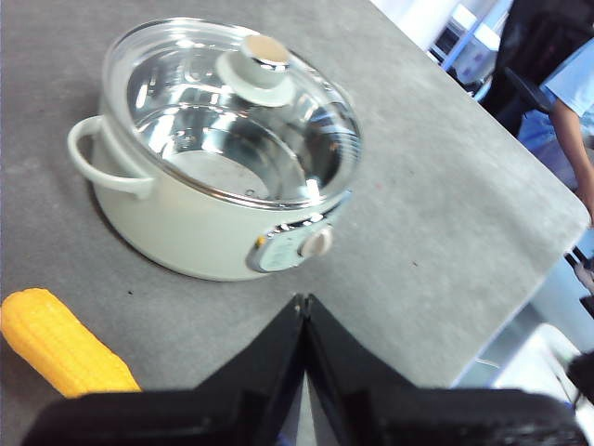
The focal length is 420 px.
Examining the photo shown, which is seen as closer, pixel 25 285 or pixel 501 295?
pixel 25 285

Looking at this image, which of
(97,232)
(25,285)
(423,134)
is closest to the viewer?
(25,285)

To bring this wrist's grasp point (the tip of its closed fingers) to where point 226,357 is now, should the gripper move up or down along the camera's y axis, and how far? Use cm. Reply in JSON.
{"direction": "down", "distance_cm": 9.5}

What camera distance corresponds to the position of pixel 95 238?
1.315 feet

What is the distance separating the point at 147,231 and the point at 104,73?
0.13m

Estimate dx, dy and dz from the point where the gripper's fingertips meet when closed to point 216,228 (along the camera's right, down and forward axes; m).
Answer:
(-0.069, -0.023, 0.202)

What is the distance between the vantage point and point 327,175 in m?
0.41

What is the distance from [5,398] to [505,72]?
1516mm

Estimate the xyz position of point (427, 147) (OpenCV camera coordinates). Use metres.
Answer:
(0.217, -0.134, 0.742)

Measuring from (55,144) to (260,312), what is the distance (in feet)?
0.91

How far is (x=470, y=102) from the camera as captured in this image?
0.93m

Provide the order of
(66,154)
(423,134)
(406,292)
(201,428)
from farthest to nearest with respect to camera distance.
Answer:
(423,134) > (406,292) > (66,154) > (201,428)

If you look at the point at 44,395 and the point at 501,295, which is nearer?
the point at 44,395

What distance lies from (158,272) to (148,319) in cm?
4.8

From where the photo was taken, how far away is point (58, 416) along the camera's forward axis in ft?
0.18

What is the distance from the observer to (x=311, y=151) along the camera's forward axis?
44.8cm

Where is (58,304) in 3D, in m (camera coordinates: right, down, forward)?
(-0.186, 0.061, 0.321)

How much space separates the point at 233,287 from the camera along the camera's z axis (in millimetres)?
428

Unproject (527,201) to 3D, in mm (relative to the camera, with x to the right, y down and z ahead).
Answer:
(405, -41, 768)

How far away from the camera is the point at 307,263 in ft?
1.59

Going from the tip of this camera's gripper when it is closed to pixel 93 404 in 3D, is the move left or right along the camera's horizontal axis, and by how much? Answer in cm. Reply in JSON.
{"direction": "left", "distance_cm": 2.8}

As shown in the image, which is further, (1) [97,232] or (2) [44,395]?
(1) [97,232]

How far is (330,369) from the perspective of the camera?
85 millimetres

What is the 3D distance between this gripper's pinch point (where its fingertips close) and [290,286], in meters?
0.33

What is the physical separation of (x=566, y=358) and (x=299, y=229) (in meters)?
0.44

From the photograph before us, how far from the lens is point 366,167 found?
636 millimetres

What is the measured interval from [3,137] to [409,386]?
1.602ft
